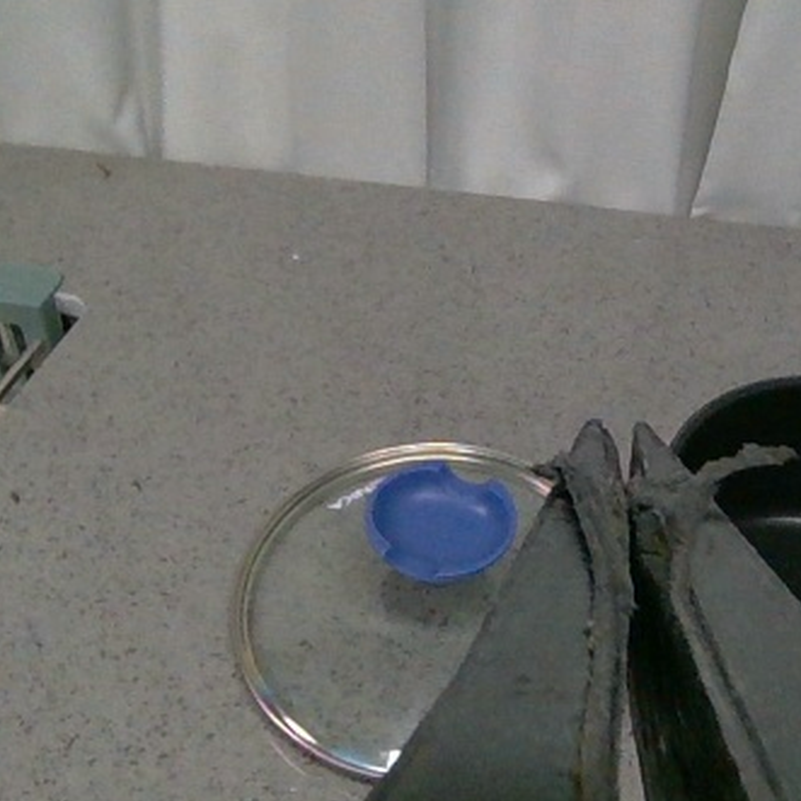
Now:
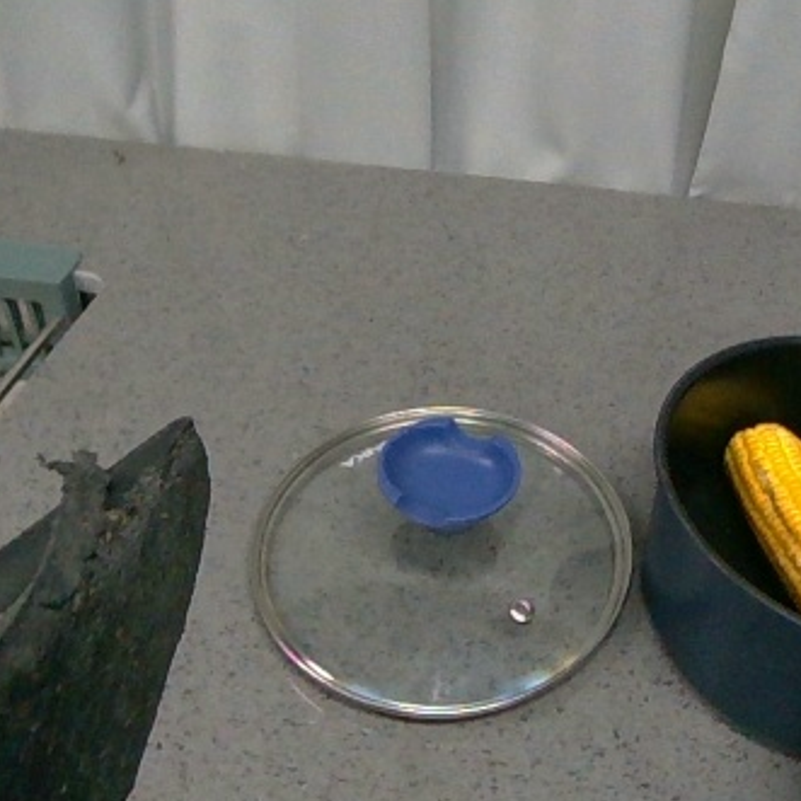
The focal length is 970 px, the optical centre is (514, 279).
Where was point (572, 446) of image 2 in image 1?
hidden
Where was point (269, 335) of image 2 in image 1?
[256, 362]
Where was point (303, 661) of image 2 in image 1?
[285, 722]
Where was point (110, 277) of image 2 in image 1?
[92, 299]
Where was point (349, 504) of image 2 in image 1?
[337, 548]
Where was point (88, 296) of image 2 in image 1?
[69, 319]
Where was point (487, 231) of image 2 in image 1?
[484, 251]
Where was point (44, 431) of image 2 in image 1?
[19, 467]
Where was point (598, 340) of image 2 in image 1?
[598, 369]
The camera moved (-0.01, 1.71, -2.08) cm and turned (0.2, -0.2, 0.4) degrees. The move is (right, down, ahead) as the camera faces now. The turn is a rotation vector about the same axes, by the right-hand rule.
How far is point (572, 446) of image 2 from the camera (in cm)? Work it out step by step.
In image 1: hidden, so can't triangulate
Depth ≈ 48.8 cm
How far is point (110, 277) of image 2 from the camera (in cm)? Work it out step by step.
In image 1: (92, 299)
Lens distortion: small
Corrected for the turn = (92, 299) rotated by (-0.2, 0.2, -0.4) degrees = (96, 305)
Parallax in y = 305 - 277 = 28 px
Pixels from centre = 305 - 279 = 26 px
Depth = (focal length · move down - pixels from centre · move ahead) / parallax = (970 · 1.71 - 26 · (-2.08)) / 28 = (1658.7 - (-54.08)) / 28 = 1712.78 / 28 = 61.2 cm
